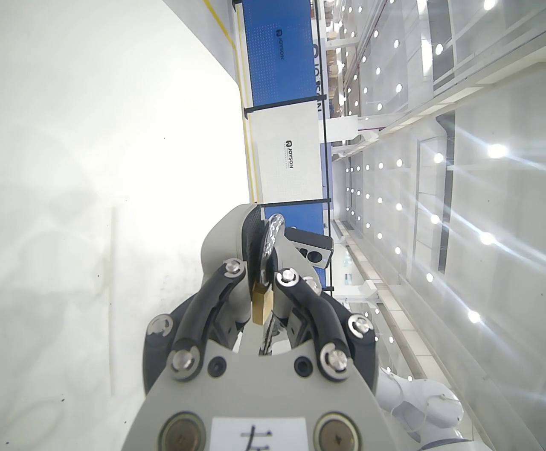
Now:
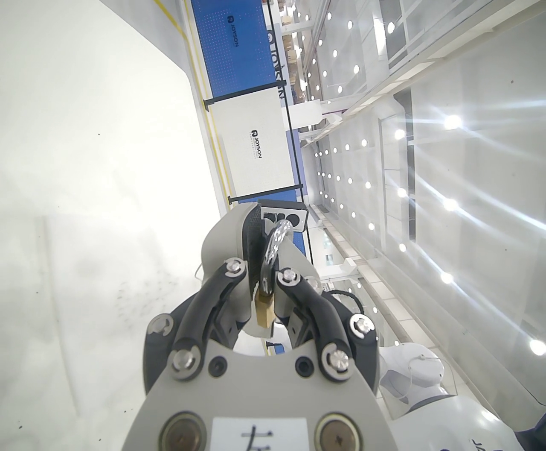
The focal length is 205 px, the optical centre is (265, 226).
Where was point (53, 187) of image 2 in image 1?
[124, 184]
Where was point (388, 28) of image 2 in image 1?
[436, 49]
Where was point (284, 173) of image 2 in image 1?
[313, 185]
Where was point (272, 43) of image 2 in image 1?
[316, 57]
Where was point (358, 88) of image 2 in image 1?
[399, 107]
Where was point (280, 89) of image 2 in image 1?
[318, 102]
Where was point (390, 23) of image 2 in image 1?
[439, 44]
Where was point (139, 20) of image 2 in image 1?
[194, 29]
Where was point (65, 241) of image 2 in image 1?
[126, 233]
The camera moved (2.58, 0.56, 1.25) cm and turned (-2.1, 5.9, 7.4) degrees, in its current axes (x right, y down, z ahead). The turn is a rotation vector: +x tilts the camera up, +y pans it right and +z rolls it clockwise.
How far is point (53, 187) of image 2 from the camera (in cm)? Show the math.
In image 1: (124, 184)
Lens distortion: too large to triangulate
Estimated depth ≈ 18.7 cm
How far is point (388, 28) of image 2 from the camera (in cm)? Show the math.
In image 1: (436, 49)
Lens distortion: too large to triangulate
Estimated depth ≈ 346.5 cm
